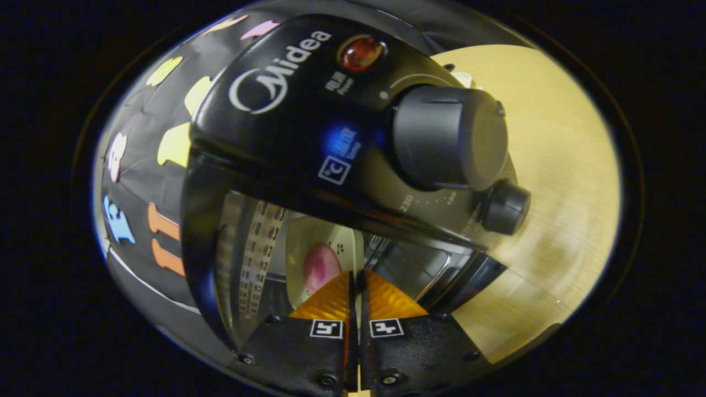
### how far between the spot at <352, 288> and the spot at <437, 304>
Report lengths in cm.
8.9 cm

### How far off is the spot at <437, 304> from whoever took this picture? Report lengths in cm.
12.5 cm

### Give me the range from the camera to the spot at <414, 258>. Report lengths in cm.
16.4 cm

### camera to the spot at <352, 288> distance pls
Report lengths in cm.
11.2 cm

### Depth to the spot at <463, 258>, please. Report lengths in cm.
11.7 cm

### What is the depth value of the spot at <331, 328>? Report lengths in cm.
6.1 cm

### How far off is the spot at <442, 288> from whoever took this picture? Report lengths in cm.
12.6 cm

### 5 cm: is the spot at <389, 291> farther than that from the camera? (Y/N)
Y

